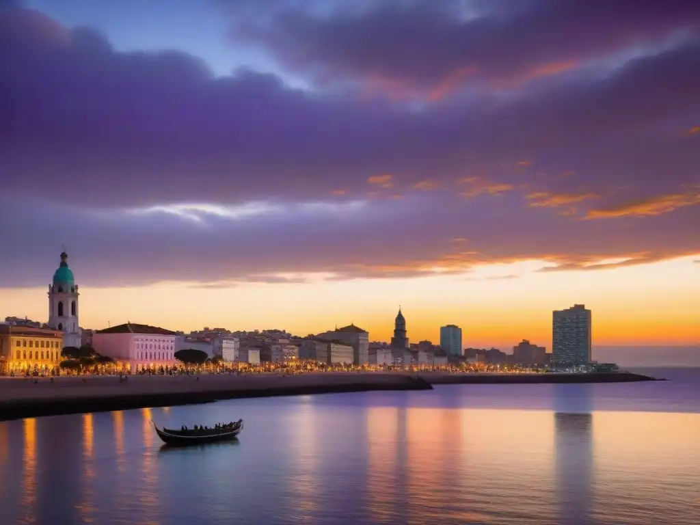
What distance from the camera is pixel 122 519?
1358 inches

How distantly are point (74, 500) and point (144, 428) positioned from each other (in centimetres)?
3468

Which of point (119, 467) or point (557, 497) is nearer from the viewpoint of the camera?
point (557, 497)

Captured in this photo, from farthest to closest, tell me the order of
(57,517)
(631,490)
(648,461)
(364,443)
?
(364,443), (648,461), (631,490), (57,517)

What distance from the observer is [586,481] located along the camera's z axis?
4491 centimetres

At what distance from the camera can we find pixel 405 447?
202ft

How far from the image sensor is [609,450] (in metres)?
59.2

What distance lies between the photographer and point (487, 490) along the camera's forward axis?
41562 millimetres

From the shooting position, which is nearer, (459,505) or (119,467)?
(459,505)

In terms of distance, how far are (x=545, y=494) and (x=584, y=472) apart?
28.0 ft

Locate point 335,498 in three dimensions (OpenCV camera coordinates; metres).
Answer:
(-0.63, 10.69, 39.50)

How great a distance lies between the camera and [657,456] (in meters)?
56.2

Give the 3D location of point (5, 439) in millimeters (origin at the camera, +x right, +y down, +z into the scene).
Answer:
(-24107, 12400, 61000)

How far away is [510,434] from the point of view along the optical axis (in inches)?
2869

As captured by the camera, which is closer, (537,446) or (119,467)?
(119,467)

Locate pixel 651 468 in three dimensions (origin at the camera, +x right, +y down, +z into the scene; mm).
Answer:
(17480, 11964, 50656)

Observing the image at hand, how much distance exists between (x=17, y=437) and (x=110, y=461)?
49.1 ft

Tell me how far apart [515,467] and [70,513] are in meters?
25.8

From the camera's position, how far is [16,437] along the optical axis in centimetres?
6291

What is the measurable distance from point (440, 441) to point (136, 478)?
27395 millimetres

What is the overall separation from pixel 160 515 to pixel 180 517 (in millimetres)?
811

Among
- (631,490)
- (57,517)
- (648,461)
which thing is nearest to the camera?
(57,517)

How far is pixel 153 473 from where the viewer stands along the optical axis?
47125mm
